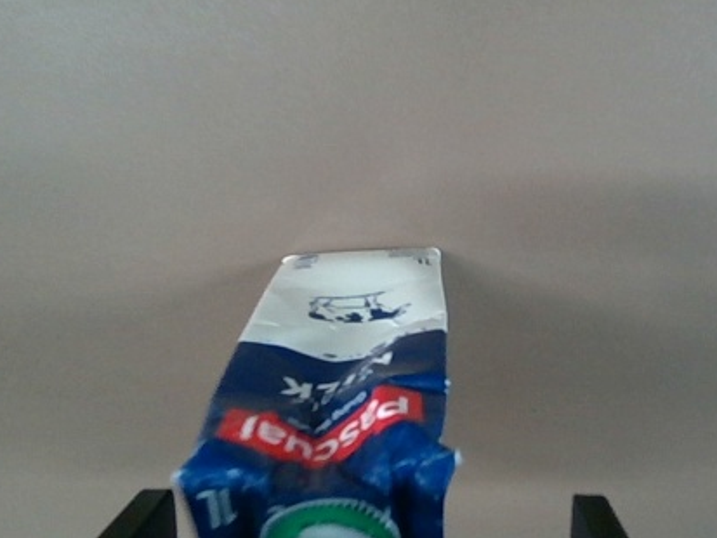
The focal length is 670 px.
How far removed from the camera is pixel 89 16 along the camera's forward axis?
0.300m

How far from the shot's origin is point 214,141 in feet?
1.015

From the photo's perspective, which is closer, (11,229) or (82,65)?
(82,65)

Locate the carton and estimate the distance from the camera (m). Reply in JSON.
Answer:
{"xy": [337, 412], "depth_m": 0.171}

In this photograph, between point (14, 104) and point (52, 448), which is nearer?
point (14, 104)

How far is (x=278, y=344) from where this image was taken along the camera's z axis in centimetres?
21.5

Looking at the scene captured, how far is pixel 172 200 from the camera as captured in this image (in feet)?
1.043

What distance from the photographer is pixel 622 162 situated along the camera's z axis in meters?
0.299

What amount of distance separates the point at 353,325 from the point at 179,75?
0.151m

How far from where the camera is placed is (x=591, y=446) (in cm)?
33.5

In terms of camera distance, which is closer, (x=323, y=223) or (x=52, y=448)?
(x=323, y=223)

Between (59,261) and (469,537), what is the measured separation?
24.8 cm

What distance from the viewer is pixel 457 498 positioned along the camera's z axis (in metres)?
0.347

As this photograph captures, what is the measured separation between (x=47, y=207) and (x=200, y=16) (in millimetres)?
113

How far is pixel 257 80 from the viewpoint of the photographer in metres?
0.301

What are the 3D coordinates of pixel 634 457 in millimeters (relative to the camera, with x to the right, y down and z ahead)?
(143, 98, 335)

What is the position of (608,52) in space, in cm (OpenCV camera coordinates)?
(11.1, -9.6, 28.7)

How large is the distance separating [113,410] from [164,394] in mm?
27
